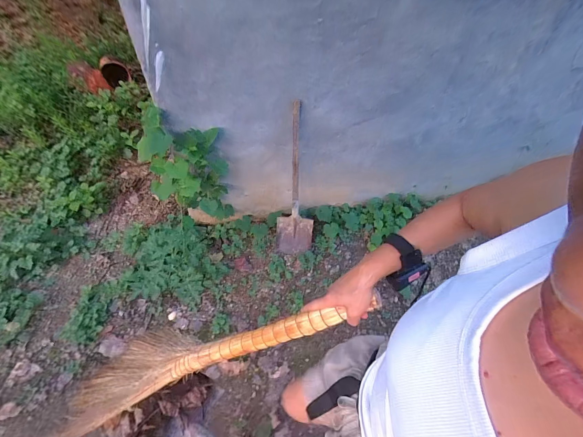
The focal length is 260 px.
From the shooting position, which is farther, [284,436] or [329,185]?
[329,185]

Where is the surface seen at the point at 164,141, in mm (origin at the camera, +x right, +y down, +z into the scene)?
(-564, -342, 1177)

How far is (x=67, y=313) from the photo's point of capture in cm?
143.5

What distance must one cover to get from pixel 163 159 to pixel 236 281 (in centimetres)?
78.2

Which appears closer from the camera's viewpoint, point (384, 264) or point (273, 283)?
point (384, 264)

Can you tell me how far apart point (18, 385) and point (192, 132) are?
1.44m

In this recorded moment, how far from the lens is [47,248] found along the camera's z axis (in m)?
1.64

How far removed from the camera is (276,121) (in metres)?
1.33

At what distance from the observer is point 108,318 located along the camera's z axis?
4.691 ft

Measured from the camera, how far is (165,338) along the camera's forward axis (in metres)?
0.83

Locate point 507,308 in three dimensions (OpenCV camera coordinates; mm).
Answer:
(155, 65, 190)

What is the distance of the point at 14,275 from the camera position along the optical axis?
5.019 feet

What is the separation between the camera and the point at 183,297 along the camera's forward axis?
1.49 metres

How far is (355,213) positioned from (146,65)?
4.494ft

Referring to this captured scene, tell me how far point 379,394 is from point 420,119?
1.46 metres

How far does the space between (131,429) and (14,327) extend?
1.26 meters

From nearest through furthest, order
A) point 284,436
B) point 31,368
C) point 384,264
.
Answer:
point 384,264 → point 284,436 → point 31,368

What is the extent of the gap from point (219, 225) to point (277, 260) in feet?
1.49

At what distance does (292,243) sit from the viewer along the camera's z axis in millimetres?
1678

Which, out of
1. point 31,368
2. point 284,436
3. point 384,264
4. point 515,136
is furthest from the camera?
point 515,136

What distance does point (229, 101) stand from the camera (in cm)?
118.2

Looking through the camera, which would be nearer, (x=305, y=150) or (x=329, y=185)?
(x=305, y=150)

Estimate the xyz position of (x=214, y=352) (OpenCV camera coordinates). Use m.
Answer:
(-0.179, 0.310, 0.614)
